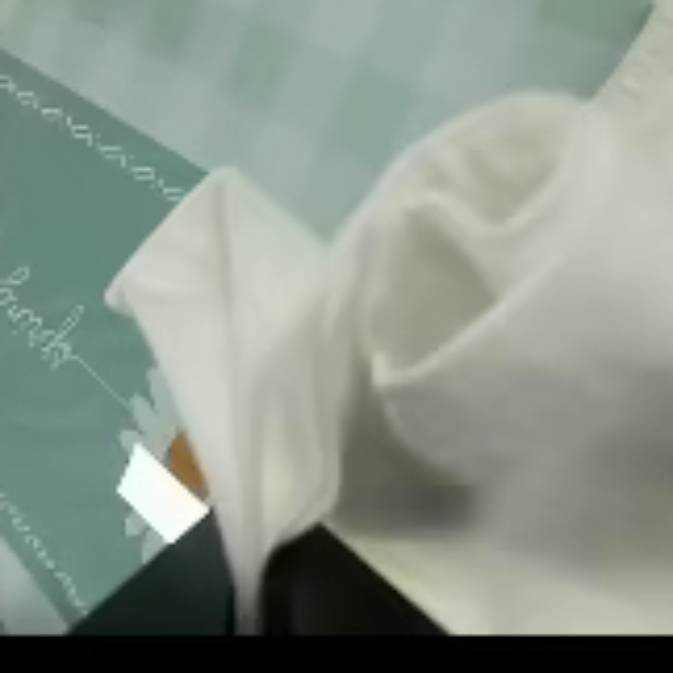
Point (106, 474) from point (131, 98), distance in centimetres?
21.2 cm
Looking at this photo, what's the depth of point (403, 10) in centimetres?
41.0 cm
Point (160, 470): less than 20 cm from camera? Yes or no?
No
Tell me the distance from the camera to point (106, 474). [centimetres]
52.5 cm
